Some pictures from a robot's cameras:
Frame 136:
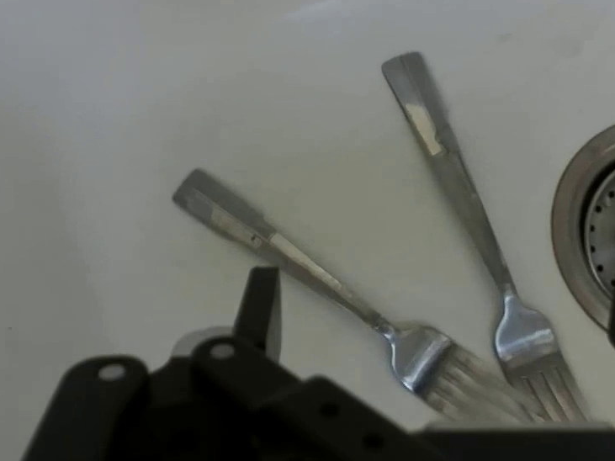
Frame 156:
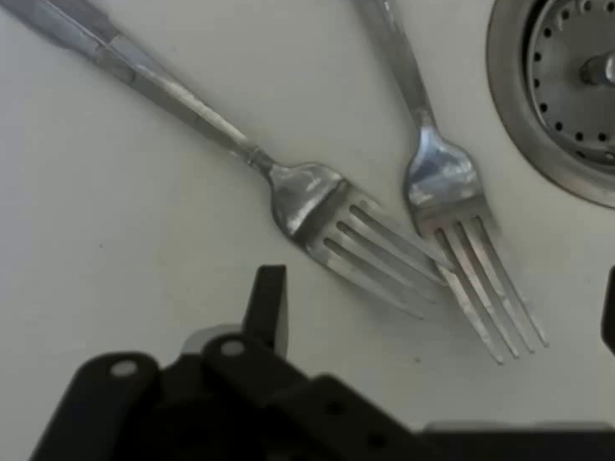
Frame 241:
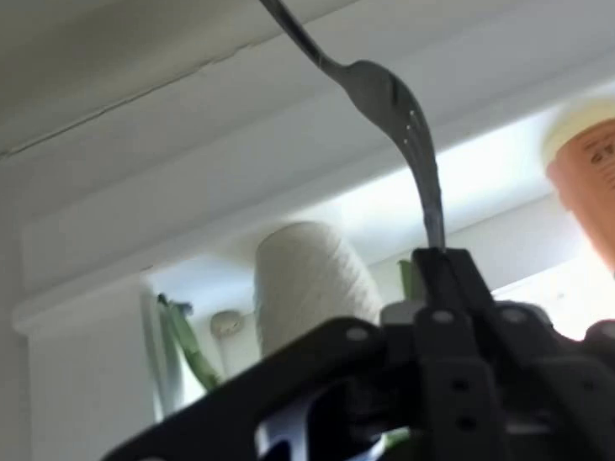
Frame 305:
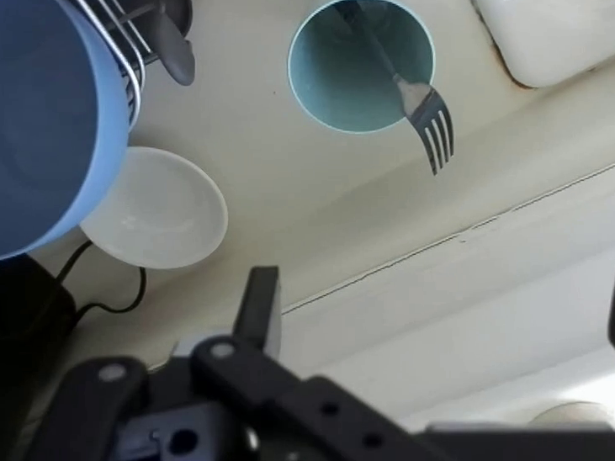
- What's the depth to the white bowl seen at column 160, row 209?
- 58.5 cm from the camera.
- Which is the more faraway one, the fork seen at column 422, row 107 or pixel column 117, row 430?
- That would be the fork seen at column 422, row 107.
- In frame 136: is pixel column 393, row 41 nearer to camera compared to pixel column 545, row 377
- No
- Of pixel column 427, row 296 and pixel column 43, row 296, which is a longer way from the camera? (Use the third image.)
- Pixel column 43, row 296 is more distant.
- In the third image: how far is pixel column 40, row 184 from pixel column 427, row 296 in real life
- Roughly 42.3 cm.
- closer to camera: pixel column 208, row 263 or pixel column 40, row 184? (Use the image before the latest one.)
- Pixel column 208, row 263 is nearer.
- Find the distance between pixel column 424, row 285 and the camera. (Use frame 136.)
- It's 27.4 cm away.
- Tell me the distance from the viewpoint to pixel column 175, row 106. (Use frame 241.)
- That's 48.4 cm.
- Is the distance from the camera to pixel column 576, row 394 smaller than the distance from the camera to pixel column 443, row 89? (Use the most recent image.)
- Yes
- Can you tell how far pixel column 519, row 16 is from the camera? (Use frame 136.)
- Maybe 29.7 cm.
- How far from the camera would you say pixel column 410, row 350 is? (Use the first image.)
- About 26.6 cm from the camera.
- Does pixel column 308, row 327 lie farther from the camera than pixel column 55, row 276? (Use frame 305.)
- No
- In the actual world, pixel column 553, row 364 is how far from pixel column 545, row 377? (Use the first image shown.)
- roughly 0.6 cm
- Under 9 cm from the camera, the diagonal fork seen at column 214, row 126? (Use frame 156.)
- No
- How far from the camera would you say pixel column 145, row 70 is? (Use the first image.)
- Around 30.0 cm.
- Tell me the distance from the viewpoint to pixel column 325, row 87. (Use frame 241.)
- Somewhere near 44.5 cm.
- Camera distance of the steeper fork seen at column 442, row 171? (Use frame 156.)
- It's about 20.9 cm away.
